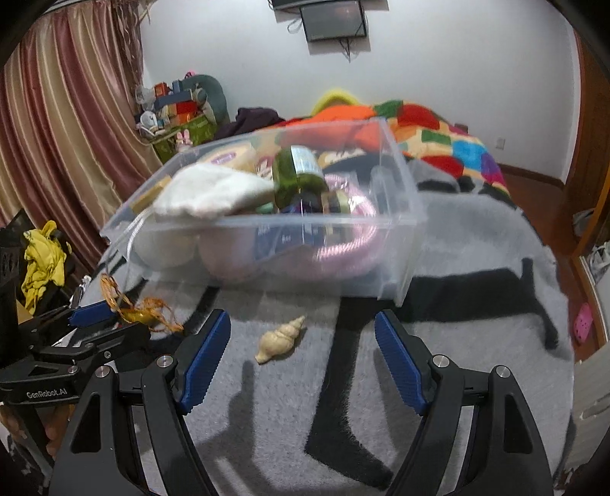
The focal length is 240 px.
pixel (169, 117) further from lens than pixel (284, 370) yes
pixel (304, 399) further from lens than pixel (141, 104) no
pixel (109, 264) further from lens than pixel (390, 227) yes
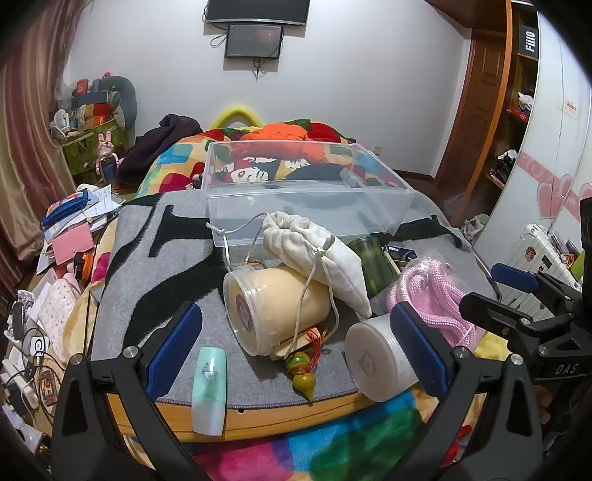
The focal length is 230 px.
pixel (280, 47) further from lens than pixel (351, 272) yes
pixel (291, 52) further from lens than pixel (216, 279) yes
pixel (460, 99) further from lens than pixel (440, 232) yes
